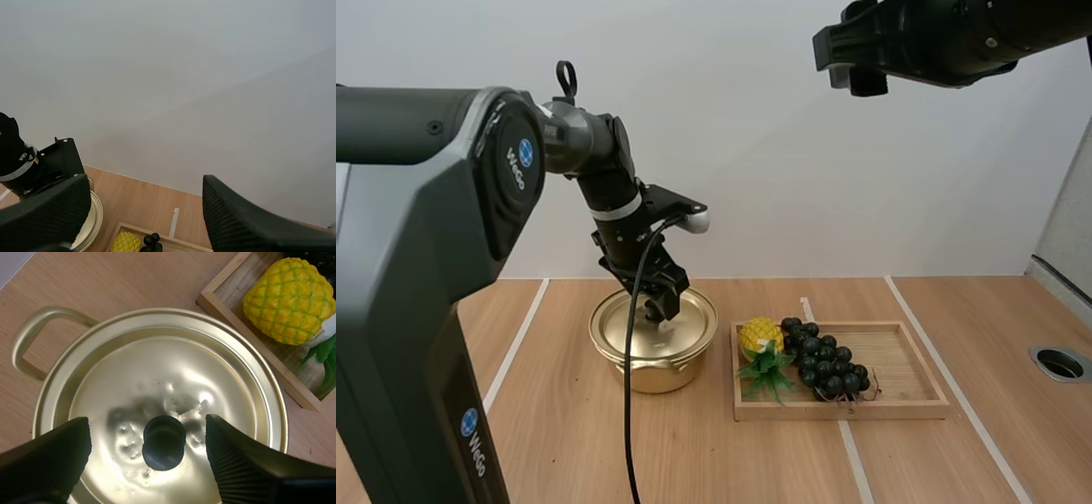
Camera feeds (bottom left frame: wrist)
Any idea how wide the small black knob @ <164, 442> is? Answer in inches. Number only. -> 0.9
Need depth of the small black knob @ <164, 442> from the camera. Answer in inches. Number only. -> 4.3
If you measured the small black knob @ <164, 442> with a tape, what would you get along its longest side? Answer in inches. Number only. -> 1.3
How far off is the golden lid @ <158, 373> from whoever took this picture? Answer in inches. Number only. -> 5.5
